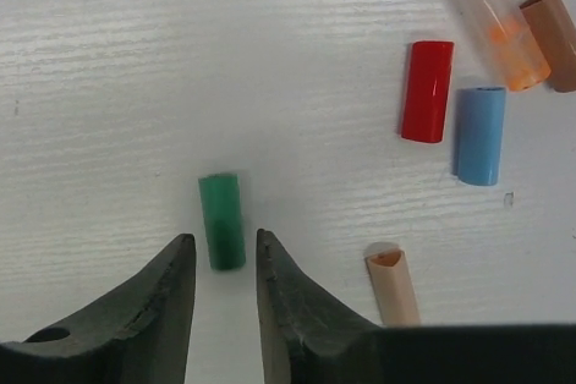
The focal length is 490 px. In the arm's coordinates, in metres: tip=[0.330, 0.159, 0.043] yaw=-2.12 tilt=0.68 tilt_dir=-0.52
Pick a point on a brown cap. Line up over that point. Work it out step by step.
Brown cap: at (546, 12)
Going straight down, the gripper lands at: (226, 233)
Error right in the picture ≈ 0.095 m
Error up in the picture ≈ 0.067 m
Picture right, in the arm's axes = (cos(yaw), sin(yaw)) = (cos(-2.12), sin(-2.12)) = (-0.522, -0.853)
Picture up, in the arm's axes = (-sin(yaw), cos(yaw)) = (0.853, -0.522)
Move = error right × picture right + error up × picture up = 0.095 × (-0.522, -0.853) + 0.067 × (0.853, -0.522) = (0.008, -0.116) m
Target = tip + move = (0.330, 0.159) + (0.008, -0.116) = (0.338, 0.043) m
Distance to move = √(0.008² + (-0.116)²) = 0.116 m
Lined up already (within 0.02 m)? 0.116 ≥ 0.02, so no
